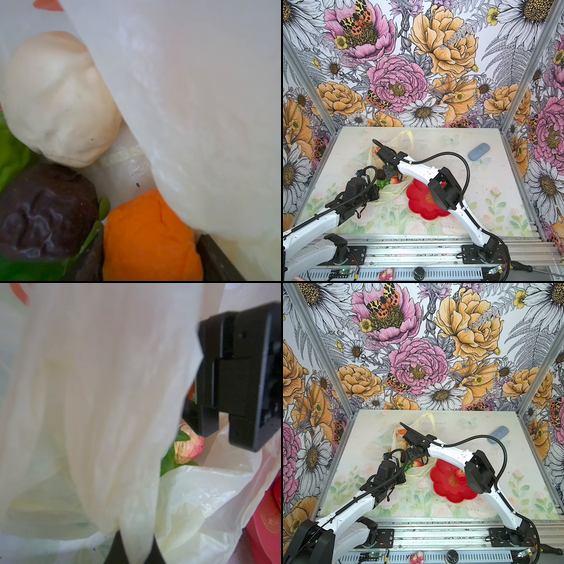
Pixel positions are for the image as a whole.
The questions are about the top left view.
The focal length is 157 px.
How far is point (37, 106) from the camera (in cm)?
7.7
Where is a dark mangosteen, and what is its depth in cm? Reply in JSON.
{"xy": [42, 213], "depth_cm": 8.1}
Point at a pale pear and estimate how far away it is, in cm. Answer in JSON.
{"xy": [58, 102], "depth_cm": 7.6}
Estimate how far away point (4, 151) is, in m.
0.10
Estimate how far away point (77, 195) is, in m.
0.09
